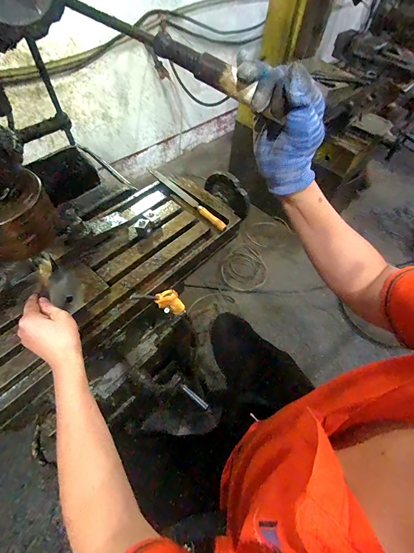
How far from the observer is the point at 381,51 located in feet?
3.814

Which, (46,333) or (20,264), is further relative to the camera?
(20,264)

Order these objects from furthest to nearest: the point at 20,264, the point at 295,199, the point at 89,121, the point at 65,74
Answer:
1. the point at 89,121
2. the point at 65,74
3. the point at 20,264
4. the point at 295,199

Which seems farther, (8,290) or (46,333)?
(8,290)

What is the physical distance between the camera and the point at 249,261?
1630mm

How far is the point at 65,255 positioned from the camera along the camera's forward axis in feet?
1.731

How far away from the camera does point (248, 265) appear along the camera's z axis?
64.10 inches

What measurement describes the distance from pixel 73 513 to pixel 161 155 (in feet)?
7.122

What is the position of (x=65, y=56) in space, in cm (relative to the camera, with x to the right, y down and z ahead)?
(-65.5, -101.7, 126.0)

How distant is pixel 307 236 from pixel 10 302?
0.495 meters

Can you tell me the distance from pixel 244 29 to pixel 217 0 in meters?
0.301

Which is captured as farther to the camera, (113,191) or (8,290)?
(113,191)

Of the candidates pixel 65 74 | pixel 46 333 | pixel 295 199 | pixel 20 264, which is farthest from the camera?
pixel 65 74

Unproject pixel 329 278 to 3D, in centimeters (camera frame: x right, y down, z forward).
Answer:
(17.8, 0.3, 39.7)

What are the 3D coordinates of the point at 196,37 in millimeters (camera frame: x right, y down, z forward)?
(-65, -1499, 1715)

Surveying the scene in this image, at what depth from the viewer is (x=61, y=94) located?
1.359 metres

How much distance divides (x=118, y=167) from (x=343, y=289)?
1.854m

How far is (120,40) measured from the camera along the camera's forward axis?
4.507ft

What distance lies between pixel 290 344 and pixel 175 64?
1925mm

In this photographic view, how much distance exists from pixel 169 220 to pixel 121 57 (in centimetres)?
136.6

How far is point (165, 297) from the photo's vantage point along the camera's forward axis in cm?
53.2

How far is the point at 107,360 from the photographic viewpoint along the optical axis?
0.592 m

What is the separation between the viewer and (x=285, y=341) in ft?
4.937
